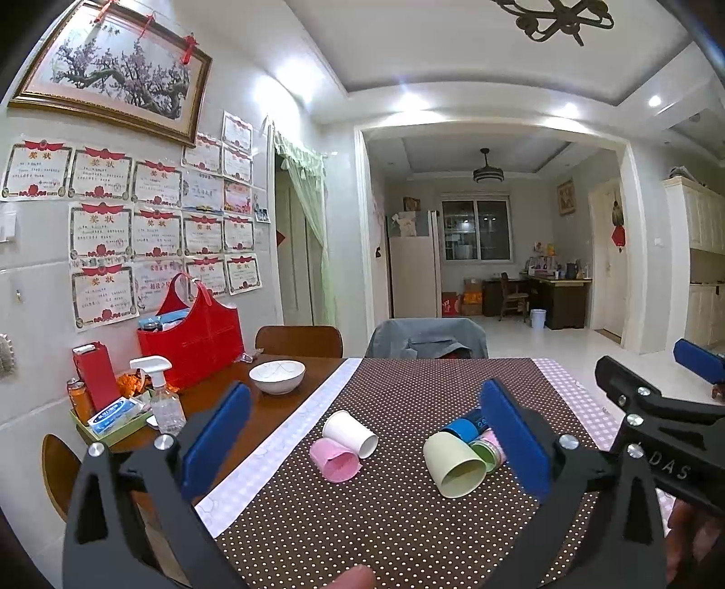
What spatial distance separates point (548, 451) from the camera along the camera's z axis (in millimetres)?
62

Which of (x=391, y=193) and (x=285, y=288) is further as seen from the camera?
(x=391, y=193)

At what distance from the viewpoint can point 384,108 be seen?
86.64 inches

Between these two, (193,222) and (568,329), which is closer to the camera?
(193,222)

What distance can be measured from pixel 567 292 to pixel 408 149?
3.115m

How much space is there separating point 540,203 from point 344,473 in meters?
5.521

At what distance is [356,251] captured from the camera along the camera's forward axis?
2.598 m

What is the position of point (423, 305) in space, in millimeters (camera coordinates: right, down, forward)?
(877, 37, 4093)

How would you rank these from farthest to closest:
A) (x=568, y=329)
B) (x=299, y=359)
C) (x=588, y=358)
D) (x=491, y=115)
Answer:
1. (x=568, y=329)
2. (x=588, y=358)
3. (x=491, y=115)
4. (x=299, y=359)

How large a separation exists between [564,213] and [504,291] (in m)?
1.795

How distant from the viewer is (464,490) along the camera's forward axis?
1.131 feet

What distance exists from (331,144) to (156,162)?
2.065 metres

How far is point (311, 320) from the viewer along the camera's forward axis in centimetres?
268.1

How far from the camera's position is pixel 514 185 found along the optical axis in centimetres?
438.7

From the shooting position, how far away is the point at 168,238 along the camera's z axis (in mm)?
910

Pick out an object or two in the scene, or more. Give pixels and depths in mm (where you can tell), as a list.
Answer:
- brown dotted tablecloth [399,512]: 320 mm
- white bowl [277,376]
- pale green cup [453,464]: 332 mm
- pink cup [335,459]: 411 mm
- white cup [350,433]: 466 mm
- red basket [190,338]: 802 mm

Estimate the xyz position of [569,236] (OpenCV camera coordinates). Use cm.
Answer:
(339.5, -110.0, 362.2)

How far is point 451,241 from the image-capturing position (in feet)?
16.378
